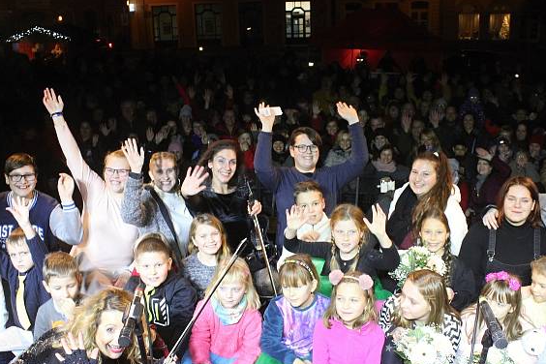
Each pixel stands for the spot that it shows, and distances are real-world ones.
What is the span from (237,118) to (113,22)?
1188 inches

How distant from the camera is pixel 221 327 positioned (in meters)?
3.67

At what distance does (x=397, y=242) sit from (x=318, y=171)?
2.83 feet

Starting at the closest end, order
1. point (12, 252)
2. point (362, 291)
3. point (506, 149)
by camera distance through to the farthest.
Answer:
point (362, 291) < point (12, 252) < point (506, 149)

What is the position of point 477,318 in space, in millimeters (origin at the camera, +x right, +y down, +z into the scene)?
(834, 554, 2335)

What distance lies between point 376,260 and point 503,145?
11.9 feet

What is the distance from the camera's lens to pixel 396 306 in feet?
11.8

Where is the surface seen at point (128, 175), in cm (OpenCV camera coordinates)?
(-104, -4, 420)

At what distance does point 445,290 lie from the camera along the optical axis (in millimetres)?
3435

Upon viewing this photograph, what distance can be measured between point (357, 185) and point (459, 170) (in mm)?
1419

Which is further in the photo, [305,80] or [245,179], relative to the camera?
[305,80]

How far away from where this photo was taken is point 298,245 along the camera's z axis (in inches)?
172

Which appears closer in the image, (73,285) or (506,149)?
(73,285)

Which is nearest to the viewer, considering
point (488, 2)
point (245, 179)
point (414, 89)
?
point (245, 179)

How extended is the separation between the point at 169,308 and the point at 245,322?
49cm

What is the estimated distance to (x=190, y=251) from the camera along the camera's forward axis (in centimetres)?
420

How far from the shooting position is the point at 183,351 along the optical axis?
3694 millimetres

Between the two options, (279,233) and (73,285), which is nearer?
(73,285)

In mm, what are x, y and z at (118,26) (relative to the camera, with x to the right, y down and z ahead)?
(-9771, -9830, 37112)

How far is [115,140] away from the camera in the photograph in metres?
9.05

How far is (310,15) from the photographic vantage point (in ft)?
104

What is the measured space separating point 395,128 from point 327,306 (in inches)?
226

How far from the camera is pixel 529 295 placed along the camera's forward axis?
3.59m
